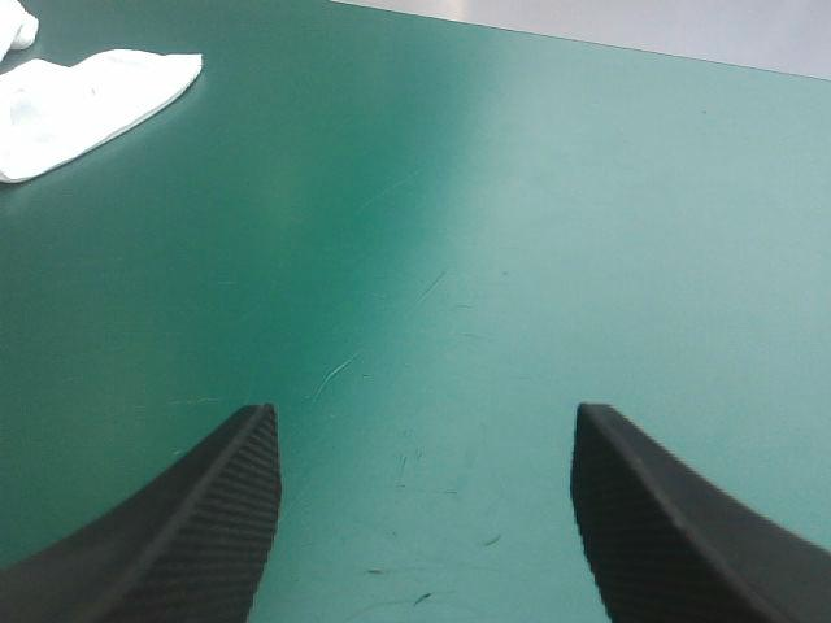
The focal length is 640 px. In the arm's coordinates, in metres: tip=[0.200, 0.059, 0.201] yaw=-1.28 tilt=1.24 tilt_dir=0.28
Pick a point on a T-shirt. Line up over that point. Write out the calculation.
T-shirt: at (78, 97)
Spot straight below the gripper: below the image
Offset right in the image ≈ -0.238 m
Offset up in the image ≈ 0.358 m
Image right, in the arm's axes = (cos(yaw), sin(yaw)) = (cos(-1.28), sin(-1.28)) = (0.287, -0.958)
Image up, in the arm's axes = (-sin(yaw), cos(yaw)) = (0.958, 0.287)
Move = offset right × image right + offset up × image up = -0.238 × (0.287, -0.958) + 0.358 × (0.958, 0.287) = (0.275, 0.331) m
New position = tip + move = (0.200, 0.059) + (0.275, 0.331) = (0.475, 0.390) m
Length of the move = √(0.275² + 0.331²) = 0.430 m
Lined up to begin with (within 0.02 m)? 0.430 ≥ 0.02, so no
